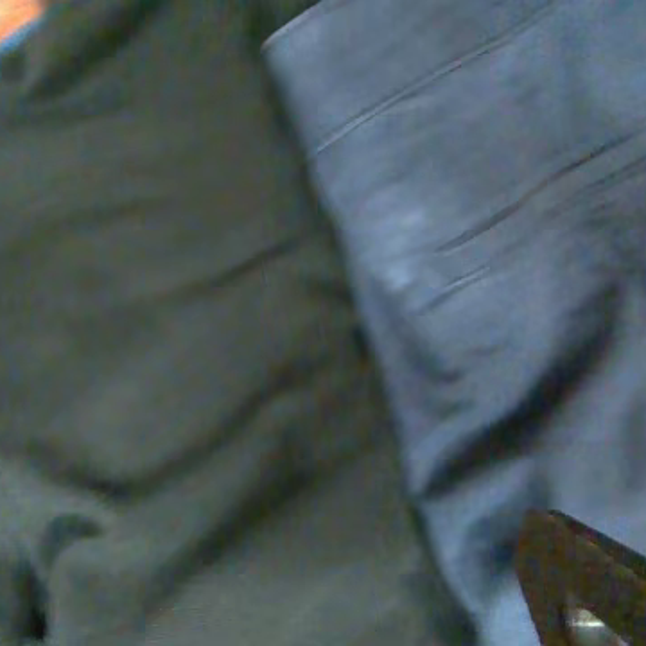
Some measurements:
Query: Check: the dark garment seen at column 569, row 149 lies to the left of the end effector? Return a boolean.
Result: false
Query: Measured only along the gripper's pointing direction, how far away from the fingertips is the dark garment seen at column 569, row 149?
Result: Around 142 mm forward.
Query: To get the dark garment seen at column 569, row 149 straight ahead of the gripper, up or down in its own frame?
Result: Move the gripper up.
